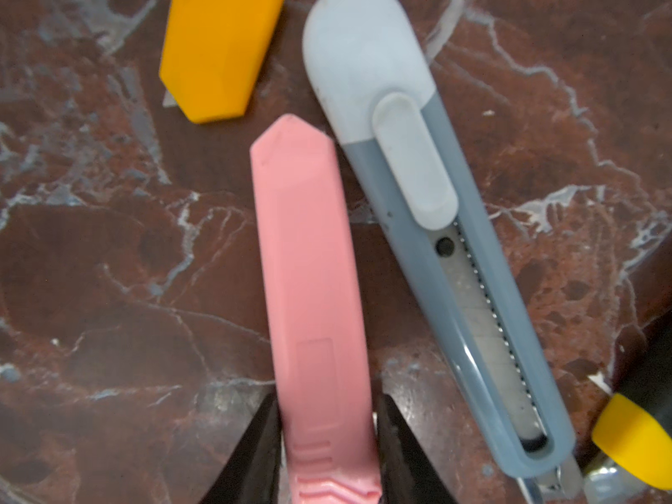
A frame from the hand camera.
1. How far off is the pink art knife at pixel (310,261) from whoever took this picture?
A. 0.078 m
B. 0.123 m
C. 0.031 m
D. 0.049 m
A. 0.078 m
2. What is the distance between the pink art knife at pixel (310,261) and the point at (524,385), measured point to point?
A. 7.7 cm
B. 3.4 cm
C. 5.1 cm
A. 7.7 cm
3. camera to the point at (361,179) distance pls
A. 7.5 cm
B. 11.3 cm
A. 7.5 cm
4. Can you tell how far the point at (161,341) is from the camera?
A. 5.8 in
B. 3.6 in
B. 3.6 in
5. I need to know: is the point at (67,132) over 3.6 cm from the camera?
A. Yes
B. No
A. Yes
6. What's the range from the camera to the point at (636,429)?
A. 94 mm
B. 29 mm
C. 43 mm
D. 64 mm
A. 94 mm
